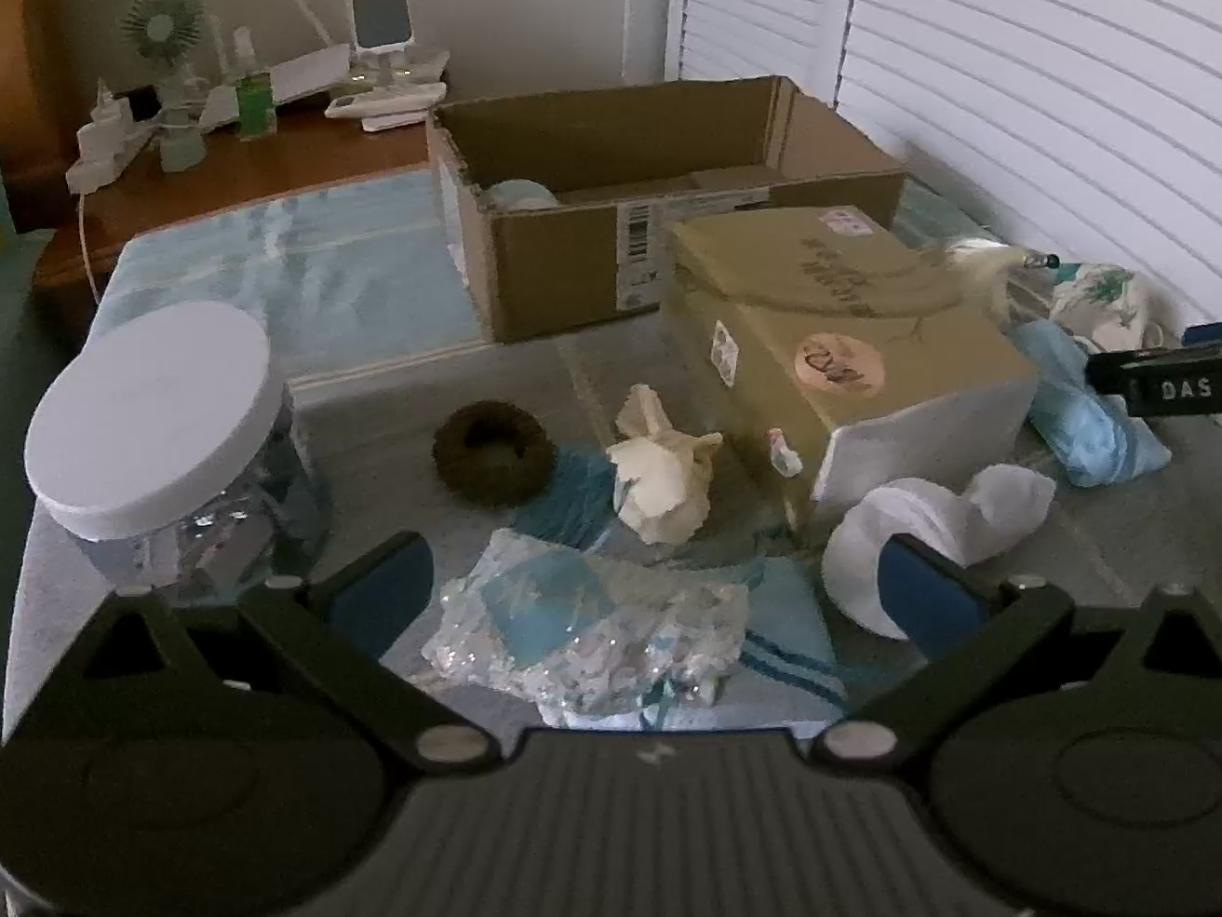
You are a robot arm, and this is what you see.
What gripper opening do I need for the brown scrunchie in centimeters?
4.5 cm

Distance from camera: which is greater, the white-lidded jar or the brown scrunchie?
The brown scrunchie

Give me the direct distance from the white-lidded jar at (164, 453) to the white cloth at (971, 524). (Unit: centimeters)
24.9 cm

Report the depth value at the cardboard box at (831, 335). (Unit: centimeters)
22.5 cm

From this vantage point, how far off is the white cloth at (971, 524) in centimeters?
20.7 cm

